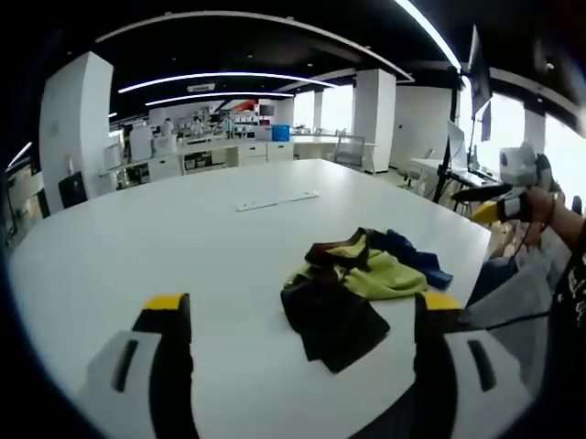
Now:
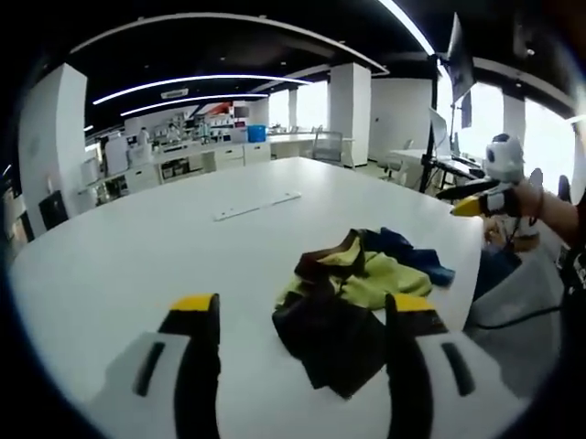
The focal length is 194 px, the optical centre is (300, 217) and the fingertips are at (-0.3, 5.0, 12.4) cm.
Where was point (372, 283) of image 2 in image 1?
[373, 277]
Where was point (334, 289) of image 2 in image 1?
[338, 277]
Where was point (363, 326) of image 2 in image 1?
[359, 313]
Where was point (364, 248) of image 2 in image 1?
[370, 245]
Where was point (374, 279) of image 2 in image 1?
[376, 273]
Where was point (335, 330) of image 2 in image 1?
[334, 311]
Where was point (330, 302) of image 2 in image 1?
[333, 287]
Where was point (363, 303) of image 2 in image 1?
[362, 292]
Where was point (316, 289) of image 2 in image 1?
[321, 275]
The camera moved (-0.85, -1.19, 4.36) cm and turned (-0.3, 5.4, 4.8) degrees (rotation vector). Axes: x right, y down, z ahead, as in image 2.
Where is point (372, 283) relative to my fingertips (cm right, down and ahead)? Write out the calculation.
Match in image 1: (373, 277)
Lens distortion: too large to triangulate
Estimated depth ~ 27.9 cm
Right of the camera ~ 11.4 cm
Down from the camera ~ 10.6 cm
Offset = (right, down, depth) - fingertips = (11.4, 10.6, 27.9) - (-0.3, 5.0, 12.4) = (11.7, 5.6, 15.5) cm
Would closing now pinch that exact spot? no
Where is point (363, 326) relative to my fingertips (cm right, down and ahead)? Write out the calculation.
Match in image 1: (359, 313)
Lens distortion: too large to triangulate
Estimated depth ~ 21.2 cm
Right of the camera ~ 8.1 cm
Down from the camera ~ 14.2 cm
Offset = (right, down, depth) - fingertips = (8.1, 14.2, 21.2) - (-0.3, 5.0, 12.4) = (8.4, 9.2, 8.8) cm
Would closing now pinch that exact spot? no
